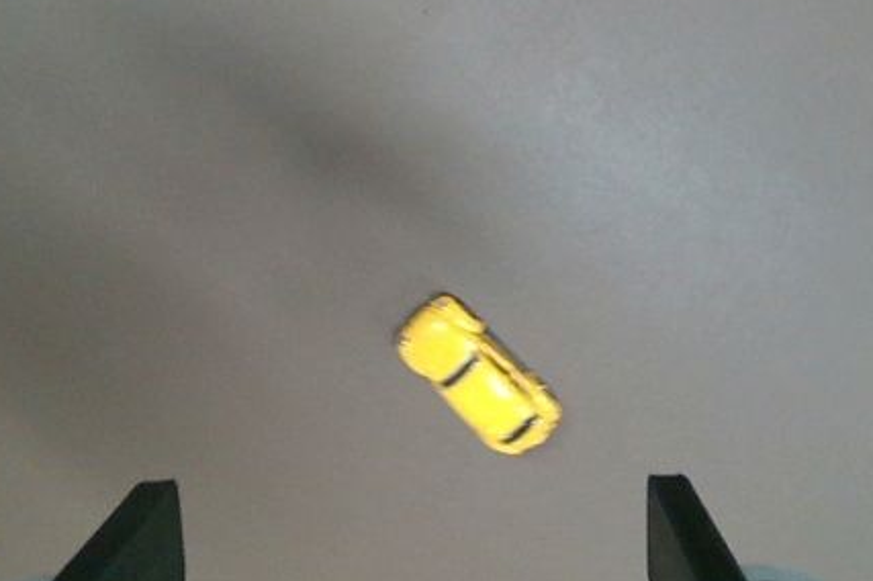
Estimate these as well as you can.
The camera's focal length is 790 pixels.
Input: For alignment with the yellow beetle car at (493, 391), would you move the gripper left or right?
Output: I'd say right.
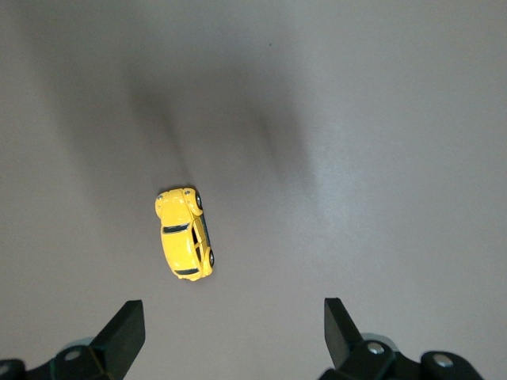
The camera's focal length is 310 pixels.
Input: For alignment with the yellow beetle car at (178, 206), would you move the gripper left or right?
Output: I'd say left.
